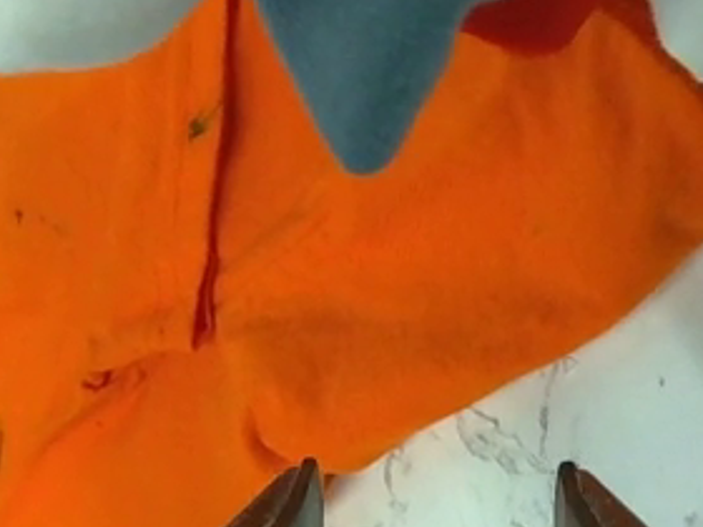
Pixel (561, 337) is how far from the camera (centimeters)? 20.0 centimeters.
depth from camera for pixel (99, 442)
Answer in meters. 0.361 meters.
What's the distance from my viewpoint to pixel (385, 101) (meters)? 0.097 meters.
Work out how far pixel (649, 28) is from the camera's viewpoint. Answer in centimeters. 17.9 centimeters.
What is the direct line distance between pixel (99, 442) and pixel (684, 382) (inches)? 9.3 inches.
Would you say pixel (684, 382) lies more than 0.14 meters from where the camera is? Yep.
